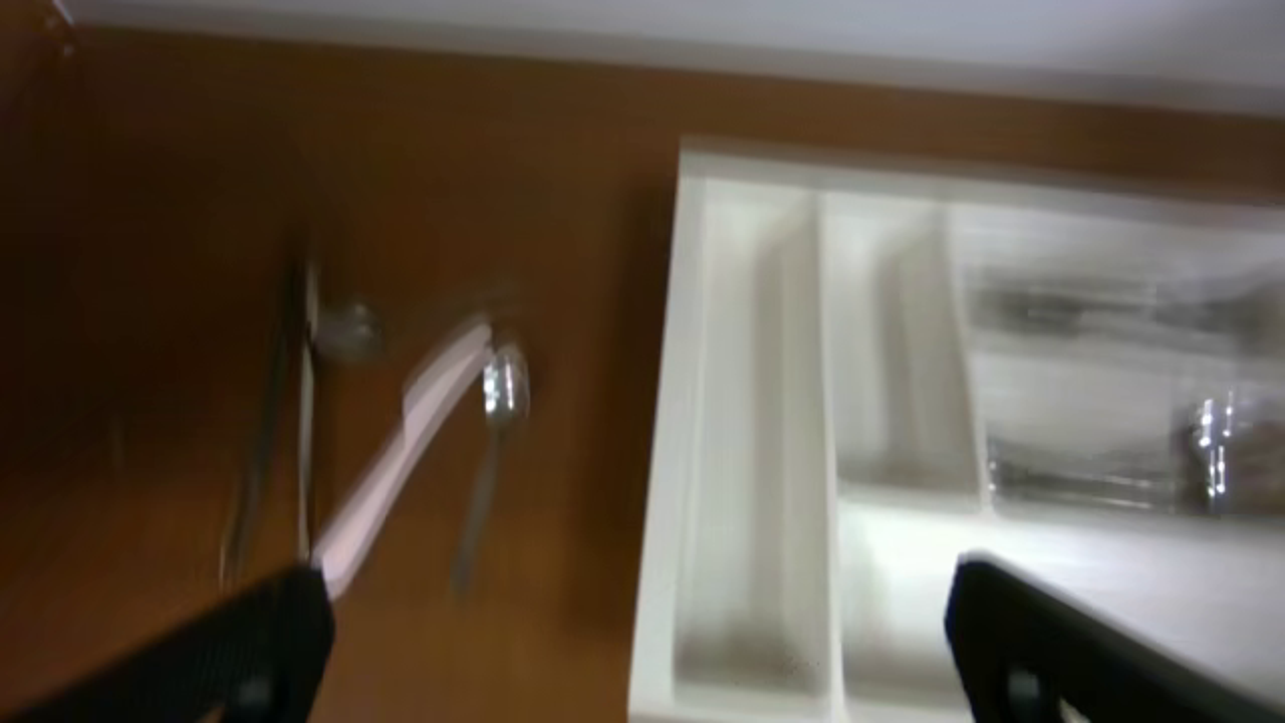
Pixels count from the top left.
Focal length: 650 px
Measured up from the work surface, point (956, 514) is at 0.048 meters.
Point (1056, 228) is 0.048 meters above the work surface.
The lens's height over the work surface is 0.373 meters.
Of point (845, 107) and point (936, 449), point (936, 449) is higher.
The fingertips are 0.273 meters off the work surface.
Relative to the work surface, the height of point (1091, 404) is 0.015 meters.
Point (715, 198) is 0.049 meters above the work surface.
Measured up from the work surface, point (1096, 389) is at 0.026 meters.
